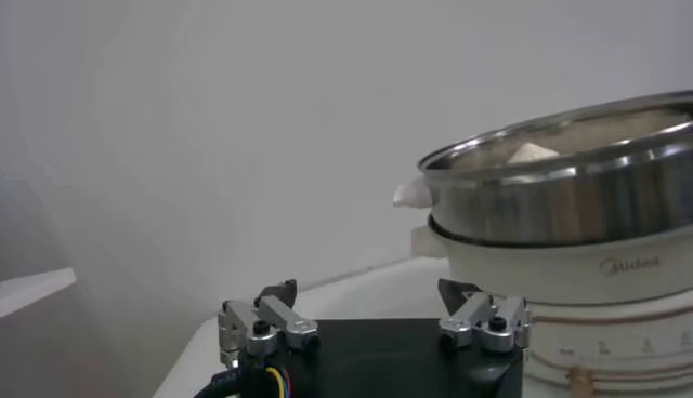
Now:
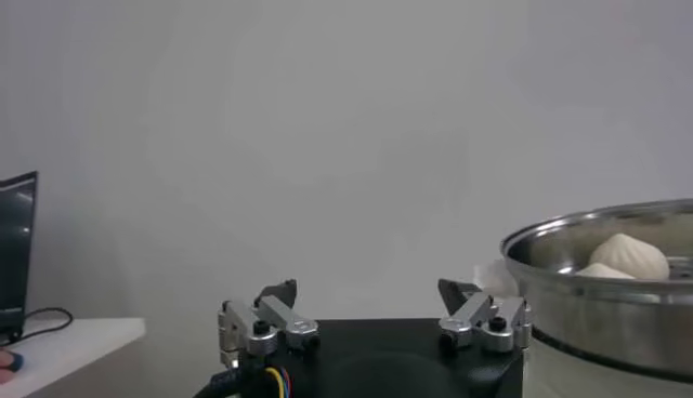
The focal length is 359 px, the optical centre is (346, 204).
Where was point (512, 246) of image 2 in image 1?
[432, 162]
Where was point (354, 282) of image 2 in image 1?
[298, 222]
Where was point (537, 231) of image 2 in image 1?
[454, 151]
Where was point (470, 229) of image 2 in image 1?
[404, 161]
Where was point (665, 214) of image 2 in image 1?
[565, 124]
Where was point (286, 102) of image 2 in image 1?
[208, 41]
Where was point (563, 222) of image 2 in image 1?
[477, 141]
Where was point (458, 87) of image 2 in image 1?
[383, 18]
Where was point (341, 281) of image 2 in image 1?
[285, 223]
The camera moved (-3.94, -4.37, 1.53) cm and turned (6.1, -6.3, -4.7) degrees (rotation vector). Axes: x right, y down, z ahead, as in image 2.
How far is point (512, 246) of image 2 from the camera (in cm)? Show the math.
Match in image 1: (432, 162)
Lens distortion: small
With the camera's turn undone = (432, 162) rotated by (-6.1, 6.3, 4.7) degrees = (476, 209)
Parallax in y = 209 - 246 = -37 px
Pixels from centre = 209 - 204 = 5 px
Depth = (focal length × move down - pixels from centre × move ahead) / parallax = (359 × (-4.37) - 5 × 1.53) / (-37) = (-1568.83 - 7.65) / (-37) = -1576.48 / (-37) = 42.6 cm
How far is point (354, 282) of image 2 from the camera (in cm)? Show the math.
Match in image 1: (298, 222)
Lens distortion: small
With the camera's turn undone = (298, 222) rotated by (-6.1, 6.3, 4.7) degrees = (335, 258)
Parallax in y = 258 - 282 = -24 px
Pixels from centre = 258 - 204 = 54 px
Depth = (focal length × move down - pixels from centre × move ahead) / parallax = (359 × (-4.37) - 54 × 1.53) / (-24) = (-1568.83 - 82.62) / (-24) = -1651.45 / (-24) = 68.8 cm
